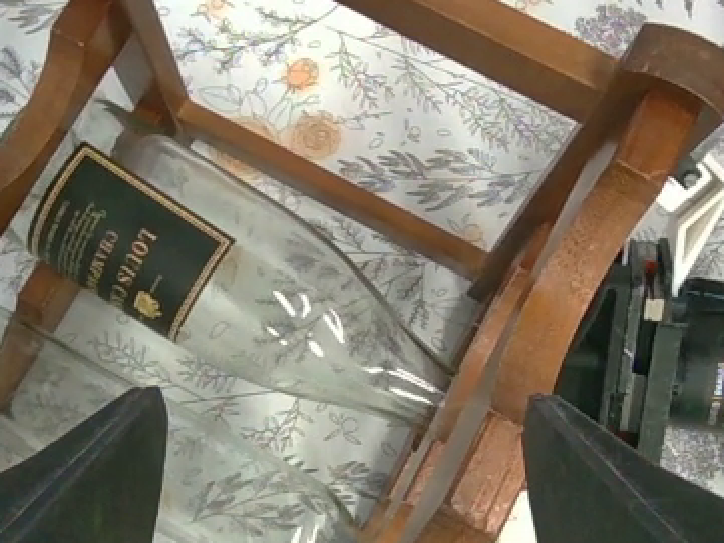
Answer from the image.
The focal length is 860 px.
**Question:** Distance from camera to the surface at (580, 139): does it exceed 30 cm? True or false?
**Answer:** false

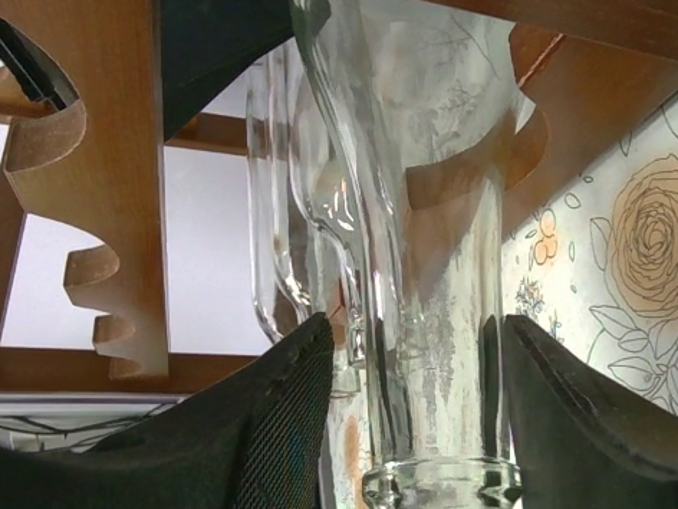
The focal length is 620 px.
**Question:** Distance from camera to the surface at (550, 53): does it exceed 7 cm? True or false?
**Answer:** true

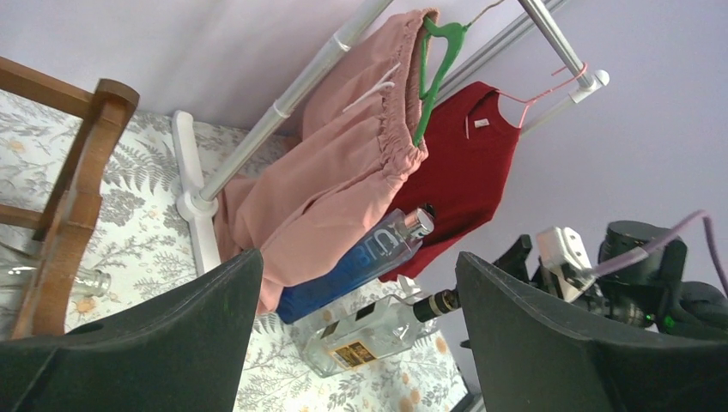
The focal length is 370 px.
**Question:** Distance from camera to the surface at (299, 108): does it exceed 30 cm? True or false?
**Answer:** true

